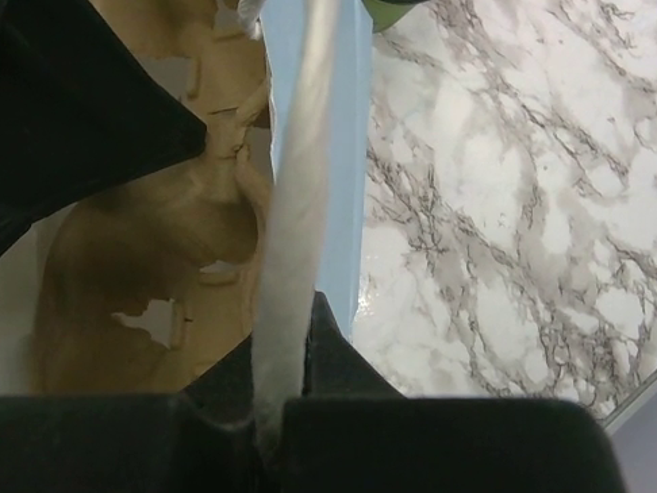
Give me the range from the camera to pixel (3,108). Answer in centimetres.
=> 11.3 cm or so.
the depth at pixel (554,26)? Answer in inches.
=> About 19.4 in.
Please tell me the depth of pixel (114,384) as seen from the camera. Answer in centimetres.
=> That's 20.0 cm.
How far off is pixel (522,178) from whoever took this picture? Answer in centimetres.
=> It's about 49.0 cm away.
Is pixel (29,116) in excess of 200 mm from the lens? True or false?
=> False.
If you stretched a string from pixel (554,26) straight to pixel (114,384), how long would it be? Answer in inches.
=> About 19.3 in apart.
